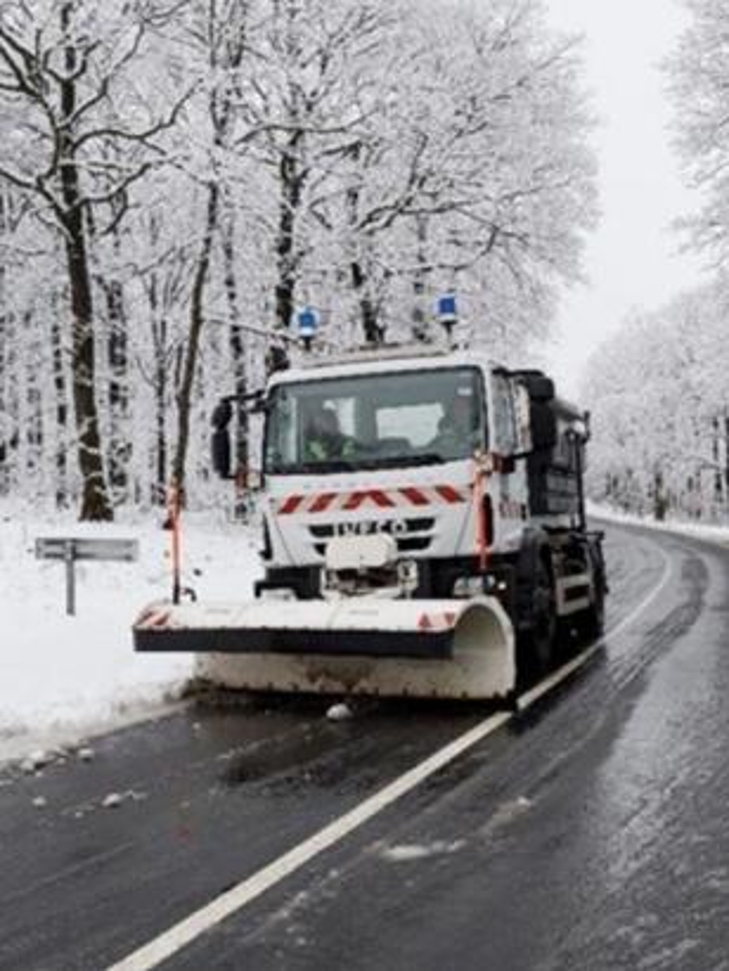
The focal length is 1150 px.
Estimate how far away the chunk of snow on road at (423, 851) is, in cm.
516.4
